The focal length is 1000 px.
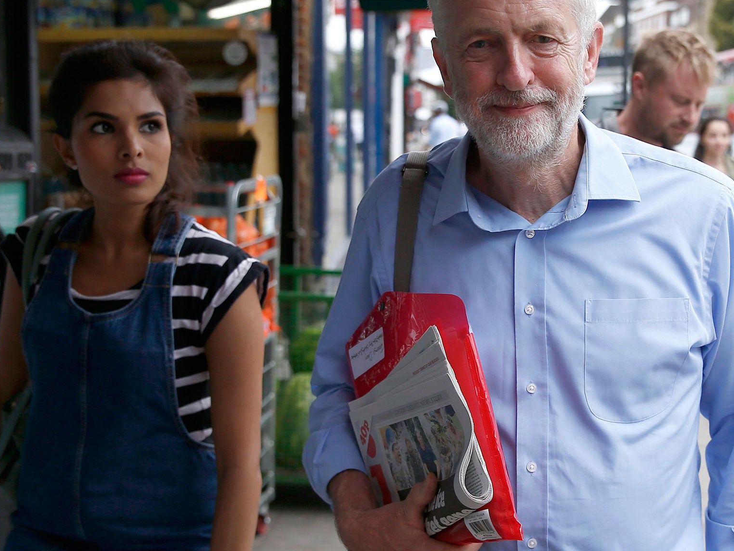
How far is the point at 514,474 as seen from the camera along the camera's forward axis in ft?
5.72

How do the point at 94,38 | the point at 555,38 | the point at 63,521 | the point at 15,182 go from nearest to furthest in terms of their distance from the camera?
the point at 555,38, the point at 63,521, the point at 15,182, the point at 94,38

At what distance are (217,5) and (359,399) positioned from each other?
585cm

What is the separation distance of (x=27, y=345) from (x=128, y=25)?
18.9 feet

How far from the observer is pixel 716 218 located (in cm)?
182

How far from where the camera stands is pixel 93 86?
2250 mm

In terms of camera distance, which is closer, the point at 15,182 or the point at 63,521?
the point at 63,521

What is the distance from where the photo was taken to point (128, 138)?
7.29 ft

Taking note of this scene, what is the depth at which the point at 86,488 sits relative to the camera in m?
2.08

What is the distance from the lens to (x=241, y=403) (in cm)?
207

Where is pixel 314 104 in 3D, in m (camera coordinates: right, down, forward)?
(-0.59, -1.90, 11.15)

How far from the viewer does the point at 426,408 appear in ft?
5.18

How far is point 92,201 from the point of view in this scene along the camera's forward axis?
8.25 feet

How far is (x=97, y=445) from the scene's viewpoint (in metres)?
2.09

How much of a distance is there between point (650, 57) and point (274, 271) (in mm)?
2031

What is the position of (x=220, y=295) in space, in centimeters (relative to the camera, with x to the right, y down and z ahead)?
(-30, 4, 208)

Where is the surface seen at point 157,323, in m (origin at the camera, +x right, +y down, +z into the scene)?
(-0.43, 0.10, 2.08)

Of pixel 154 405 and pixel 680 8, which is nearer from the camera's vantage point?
pixel 154 405

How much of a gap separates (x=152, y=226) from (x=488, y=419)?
3.30ft

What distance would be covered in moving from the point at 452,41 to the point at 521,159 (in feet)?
0.82

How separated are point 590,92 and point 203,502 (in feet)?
66.7

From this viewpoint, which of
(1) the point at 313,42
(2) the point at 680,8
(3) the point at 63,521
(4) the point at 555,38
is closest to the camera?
(4) the point at 555,38

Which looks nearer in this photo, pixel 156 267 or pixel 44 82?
pixel 156 267
